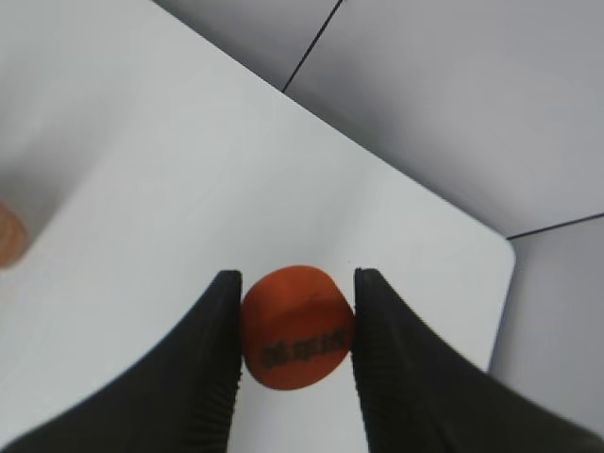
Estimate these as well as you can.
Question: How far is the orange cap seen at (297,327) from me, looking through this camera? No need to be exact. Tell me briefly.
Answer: 108 millimeters, roughly.

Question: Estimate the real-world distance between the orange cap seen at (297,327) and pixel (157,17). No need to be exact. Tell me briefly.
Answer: Around 520 millimeters.

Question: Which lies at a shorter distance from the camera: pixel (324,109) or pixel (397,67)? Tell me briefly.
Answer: Looks like pixel (397,67).

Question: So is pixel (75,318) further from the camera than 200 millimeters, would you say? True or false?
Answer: True.

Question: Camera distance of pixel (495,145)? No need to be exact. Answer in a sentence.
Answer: It's about 610 millimeters away.

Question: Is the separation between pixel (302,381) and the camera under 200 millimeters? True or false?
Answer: True.

